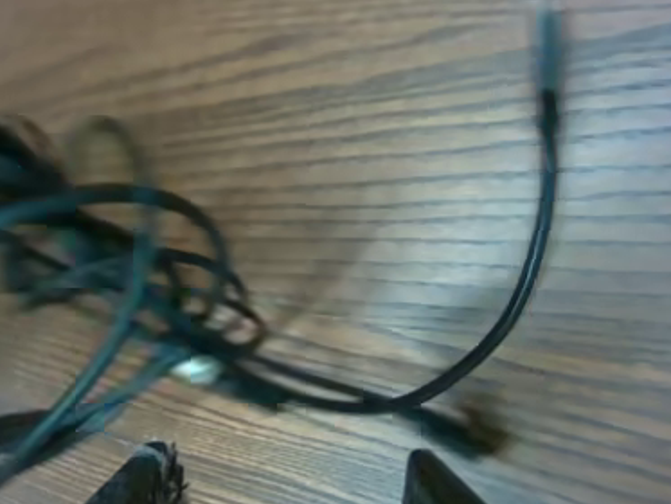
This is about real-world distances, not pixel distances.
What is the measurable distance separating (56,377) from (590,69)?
0.928ft

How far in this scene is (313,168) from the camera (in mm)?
249

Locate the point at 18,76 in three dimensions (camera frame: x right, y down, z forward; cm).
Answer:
(-17.4, -9.6, 31.0)

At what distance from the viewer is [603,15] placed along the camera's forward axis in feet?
0.698

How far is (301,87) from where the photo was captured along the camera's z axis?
25.2cm

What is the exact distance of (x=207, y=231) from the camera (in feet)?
0.874

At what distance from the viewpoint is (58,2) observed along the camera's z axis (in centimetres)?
30.1

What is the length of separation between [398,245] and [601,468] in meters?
0.108

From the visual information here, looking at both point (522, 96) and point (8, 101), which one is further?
point (8, 101)

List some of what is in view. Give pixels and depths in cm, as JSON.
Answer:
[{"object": "plug", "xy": [549, 33], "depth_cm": 21.9}]

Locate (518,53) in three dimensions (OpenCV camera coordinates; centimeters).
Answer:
(6.8, -7.4, 22.2)

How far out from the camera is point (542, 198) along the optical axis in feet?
0.715

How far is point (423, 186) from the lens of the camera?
233mm

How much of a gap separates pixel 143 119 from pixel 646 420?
247mm

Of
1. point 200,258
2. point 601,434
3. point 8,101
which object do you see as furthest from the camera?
point 8,101

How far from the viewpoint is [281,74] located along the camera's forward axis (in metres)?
0.256

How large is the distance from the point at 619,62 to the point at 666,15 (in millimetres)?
20

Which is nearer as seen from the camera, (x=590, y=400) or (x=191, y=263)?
(x=590, y=400)
